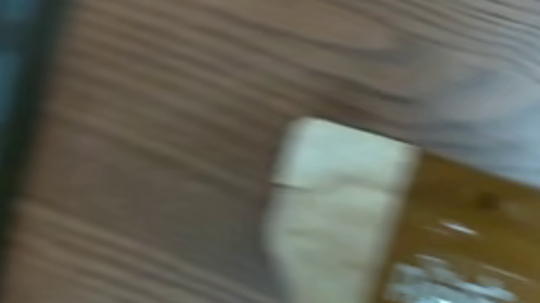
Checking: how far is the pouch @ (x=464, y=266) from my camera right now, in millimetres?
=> 201
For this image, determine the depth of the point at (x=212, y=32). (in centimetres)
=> 26.1
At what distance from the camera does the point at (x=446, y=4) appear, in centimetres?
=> 23.7
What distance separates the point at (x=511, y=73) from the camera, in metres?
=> 0.232
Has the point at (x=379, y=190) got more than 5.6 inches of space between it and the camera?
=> yes
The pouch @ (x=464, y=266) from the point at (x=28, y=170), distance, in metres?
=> 0.191
